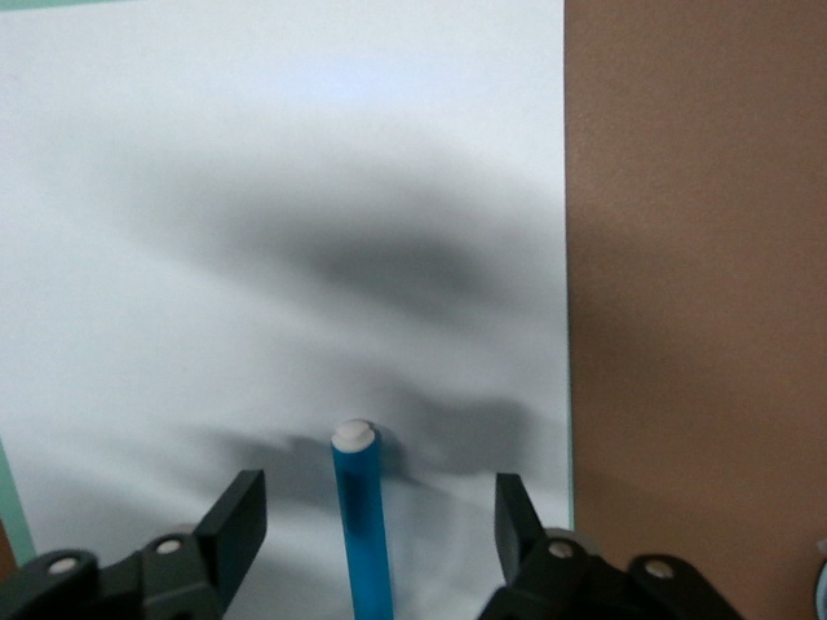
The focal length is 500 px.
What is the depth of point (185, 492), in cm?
19.0
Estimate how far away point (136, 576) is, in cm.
10.3
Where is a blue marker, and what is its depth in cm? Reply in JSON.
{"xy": [358, 517], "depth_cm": 17.4}
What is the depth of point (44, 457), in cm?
18.7
